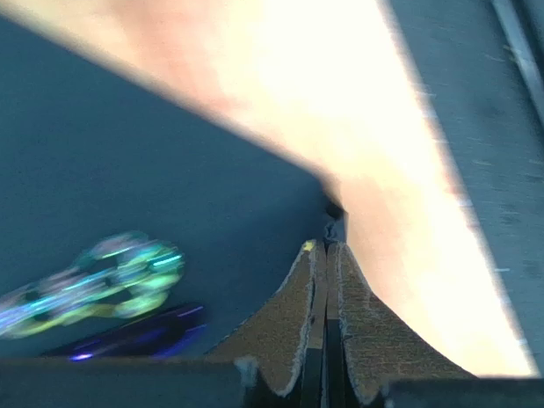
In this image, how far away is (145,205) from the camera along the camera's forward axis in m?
0.176

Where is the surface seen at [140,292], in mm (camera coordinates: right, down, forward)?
(-39, 27, 179)

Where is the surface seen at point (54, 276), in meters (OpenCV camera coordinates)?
(-0.066, 0.022, 0.181)

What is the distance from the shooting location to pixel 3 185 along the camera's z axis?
180mm

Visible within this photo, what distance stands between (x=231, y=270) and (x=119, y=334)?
0.040 m

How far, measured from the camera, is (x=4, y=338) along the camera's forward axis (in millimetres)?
184

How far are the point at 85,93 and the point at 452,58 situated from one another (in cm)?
11.0

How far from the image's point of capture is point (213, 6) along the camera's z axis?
168 mm

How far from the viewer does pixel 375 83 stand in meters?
0.166

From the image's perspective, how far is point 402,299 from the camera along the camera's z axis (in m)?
0.172

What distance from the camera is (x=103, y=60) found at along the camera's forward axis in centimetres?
17.3

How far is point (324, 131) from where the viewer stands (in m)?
0.169

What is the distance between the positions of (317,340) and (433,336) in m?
0.098

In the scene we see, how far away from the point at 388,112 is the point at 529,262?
0.210ft

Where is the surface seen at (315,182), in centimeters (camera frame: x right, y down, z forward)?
(1.4, -0.7, 17.1)

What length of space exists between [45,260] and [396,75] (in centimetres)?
12.0

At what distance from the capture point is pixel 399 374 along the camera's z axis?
72mm

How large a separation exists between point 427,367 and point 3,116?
0.152m
